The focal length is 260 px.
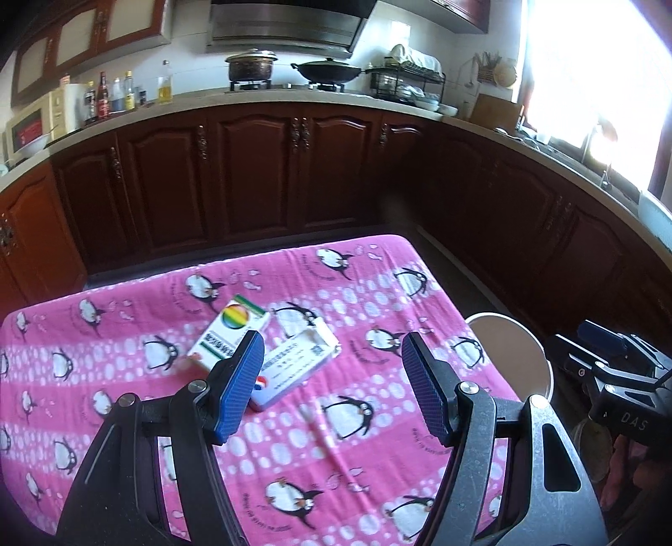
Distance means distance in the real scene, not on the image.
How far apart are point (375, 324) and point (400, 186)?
126.9 cm

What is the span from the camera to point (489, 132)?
3.055ft

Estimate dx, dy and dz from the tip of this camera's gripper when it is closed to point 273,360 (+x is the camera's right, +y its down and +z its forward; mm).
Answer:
(-67, 63, 147)

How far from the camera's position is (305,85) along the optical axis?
1097mm

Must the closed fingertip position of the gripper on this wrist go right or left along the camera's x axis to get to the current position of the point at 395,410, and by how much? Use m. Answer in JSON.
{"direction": "right", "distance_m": 0.072}

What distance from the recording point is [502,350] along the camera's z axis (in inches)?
20.56

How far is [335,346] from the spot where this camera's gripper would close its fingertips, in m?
0.186

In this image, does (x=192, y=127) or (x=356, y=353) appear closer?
(x=356, y=353)

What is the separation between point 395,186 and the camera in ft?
4.624

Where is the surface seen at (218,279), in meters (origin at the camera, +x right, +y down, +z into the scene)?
(-0.155, 0.008, 0.330)

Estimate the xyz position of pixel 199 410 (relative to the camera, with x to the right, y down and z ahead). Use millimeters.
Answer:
(-42, 43, 66)

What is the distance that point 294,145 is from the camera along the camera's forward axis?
1040mm

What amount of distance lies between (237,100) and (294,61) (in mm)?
679

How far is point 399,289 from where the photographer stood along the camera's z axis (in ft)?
1.288

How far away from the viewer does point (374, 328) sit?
0.349 m

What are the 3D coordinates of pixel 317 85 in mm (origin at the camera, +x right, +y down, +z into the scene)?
(-80, -1027, 1130)

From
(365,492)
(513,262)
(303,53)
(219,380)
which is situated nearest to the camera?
(219,380)

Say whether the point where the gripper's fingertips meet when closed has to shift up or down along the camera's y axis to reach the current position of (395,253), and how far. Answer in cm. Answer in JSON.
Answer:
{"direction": "up", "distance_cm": 6.9}

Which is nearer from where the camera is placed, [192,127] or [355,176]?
[192,127]

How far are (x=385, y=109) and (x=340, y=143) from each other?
0.973 feet

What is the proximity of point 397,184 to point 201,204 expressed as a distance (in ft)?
3.456

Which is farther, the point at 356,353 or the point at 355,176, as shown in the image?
the point at 355,176

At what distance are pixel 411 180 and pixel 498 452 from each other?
146.7 cm

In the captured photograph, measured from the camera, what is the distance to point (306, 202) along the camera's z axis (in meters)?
1.267

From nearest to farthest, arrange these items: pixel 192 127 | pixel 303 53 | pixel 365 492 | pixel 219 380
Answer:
1. pixel 219 380
2. pixel 365 492
3. pixel 192 127
4. pixel 303 53

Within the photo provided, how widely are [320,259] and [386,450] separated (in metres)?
0.273

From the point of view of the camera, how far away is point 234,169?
3.287ft
